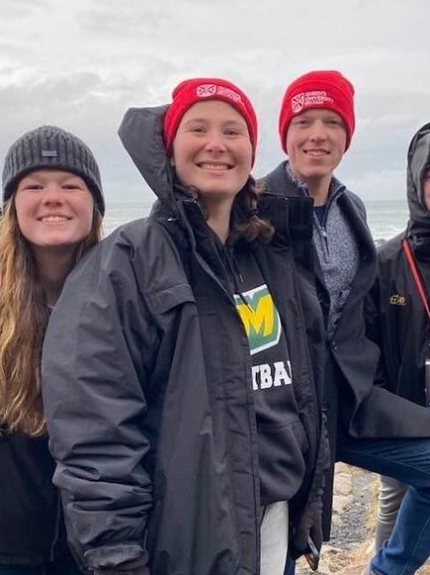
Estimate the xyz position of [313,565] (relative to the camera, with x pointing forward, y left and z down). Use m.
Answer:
(2.93, -0.47, 1.31)

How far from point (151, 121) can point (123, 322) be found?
34.9 inches

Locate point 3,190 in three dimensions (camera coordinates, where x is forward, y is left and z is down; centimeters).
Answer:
(280, 91, -42)

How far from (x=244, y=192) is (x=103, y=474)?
54.4 inches

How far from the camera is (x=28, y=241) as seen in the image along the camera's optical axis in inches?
110

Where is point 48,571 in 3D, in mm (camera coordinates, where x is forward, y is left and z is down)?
(3123, 822, 1404)

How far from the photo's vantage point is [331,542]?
619cm

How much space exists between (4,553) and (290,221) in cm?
194

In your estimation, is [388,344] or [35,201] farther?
[388,344]

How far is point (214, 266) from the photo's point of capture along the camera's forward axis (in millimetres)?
2457

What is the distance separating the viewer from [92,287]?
2289 millimetres

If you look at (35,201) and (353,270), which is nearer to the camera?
(35,201)

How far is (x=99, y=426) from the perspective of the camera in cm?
211

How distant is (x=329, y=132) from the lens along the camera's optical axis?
3278 millimetres

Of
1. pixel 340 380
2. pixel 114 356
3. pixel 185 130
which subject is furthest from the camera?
pixel 340 380

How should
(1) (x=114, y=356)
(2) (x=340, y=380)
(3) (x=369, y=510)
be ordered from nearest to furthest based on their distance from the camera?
(1) (x=114, y=356) < (2) (x=340, y=380) < (3) (x=369, y=510)

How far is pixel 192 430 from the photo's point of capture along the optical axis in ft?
7.26

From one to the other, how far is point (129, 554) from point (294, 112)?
2316mm

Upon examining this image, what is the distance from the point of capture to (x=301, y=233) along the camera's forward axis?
2914 millimetres

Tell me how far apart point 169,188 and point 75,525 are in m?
1.27

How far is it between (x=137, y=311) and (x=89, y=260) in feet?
0.98

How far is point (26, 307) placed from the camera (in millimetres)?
2653

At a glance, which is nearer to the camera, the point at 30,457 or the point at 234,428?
the point at 234,428
